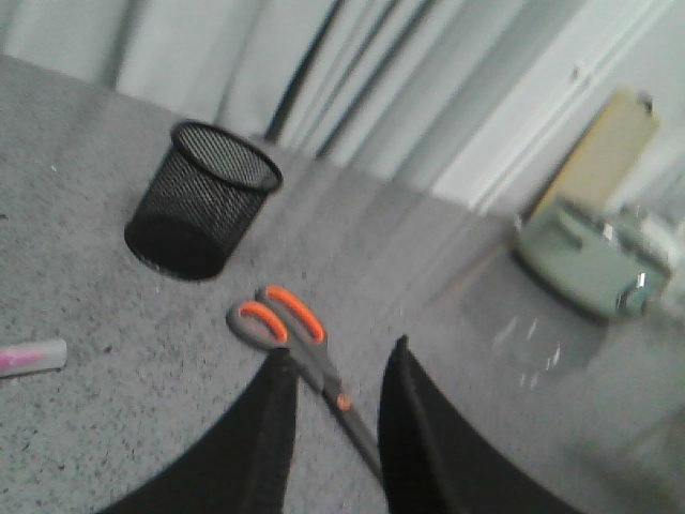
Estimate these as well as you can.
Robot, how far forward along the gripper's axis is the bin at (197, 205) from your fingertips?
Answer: 265 millimeters
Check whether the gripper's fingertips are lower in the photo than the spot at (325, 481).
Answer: No
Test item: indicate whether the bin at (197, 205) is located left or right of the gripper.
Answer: Left
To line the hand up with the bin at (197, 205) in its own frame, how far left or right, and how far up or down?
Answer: Left by 100 millimeters, then down by 40 millimeters
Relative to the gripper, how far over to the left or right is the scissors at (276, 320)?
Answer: Left by 47 millimeters
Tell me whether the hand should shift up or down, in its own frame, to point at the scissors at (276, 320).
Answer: Down
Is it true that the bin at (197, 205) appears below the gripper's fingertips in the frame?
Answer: No
